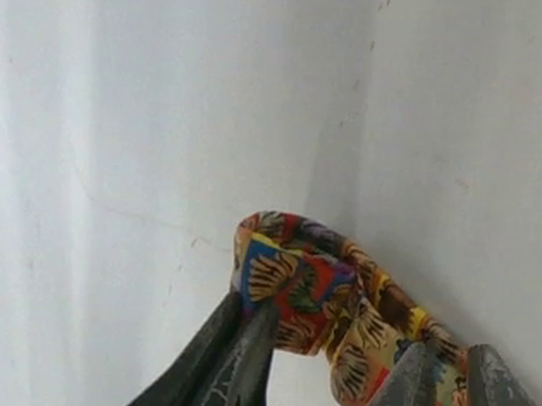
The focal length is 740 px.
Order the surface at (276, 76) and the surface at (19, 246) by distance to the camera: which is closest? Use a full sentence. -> Between the surface at (276, 76) and the surface at (19, 246), the one closer to the camera is the surface at (276, 76).
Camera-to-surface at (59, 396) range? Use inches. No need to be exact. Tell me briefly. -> The surface at (59, 396) sits 20 inches from the camera.
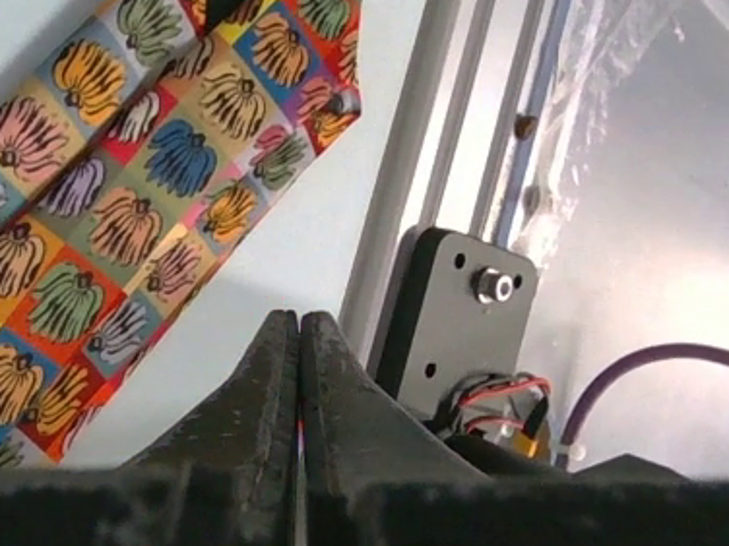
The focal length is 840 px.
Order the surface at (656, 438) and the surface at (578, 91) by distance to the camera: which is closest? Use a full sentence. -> Between the surface at (656, 438) and the surface at (578, 91), the one closer to the camera is the surface at (578, 91).
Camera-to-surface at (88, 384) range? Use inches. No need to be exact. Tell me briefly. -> The surface at (88, 384) sits 8 inches from the camera.
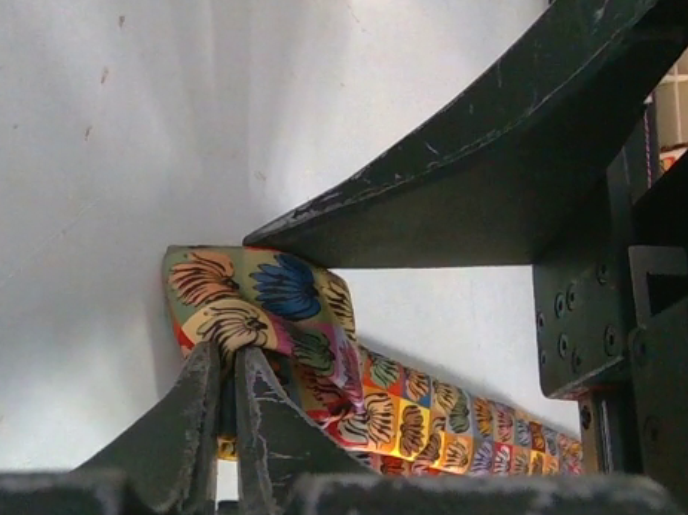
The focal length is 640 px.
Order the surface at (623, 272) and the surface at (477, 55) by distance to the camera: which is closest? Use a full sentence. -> Between the surface at (623, 272) and the surface at (477, 55), the one closer to the camera is the surface at (623, 272).
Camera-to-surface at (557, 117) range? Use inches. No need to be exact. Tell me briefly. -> The surface at (557, 117) sits 5 inches from the camera.
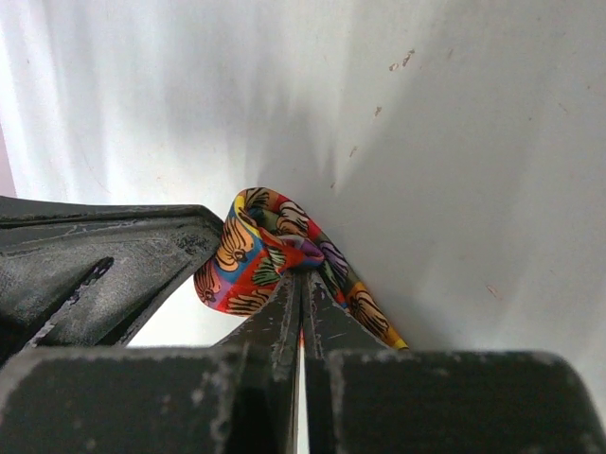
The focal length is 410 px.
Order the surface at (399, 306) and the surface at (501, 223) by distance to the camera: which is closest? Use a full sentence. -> Between the surface at (399, 306) and the surface at (501, 223), the one closer to the camera is the surface at (501, 223).
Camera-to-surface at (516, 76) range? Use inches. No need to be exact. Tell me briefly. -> The surface at (516, 76) sits 4 inches from the camera.
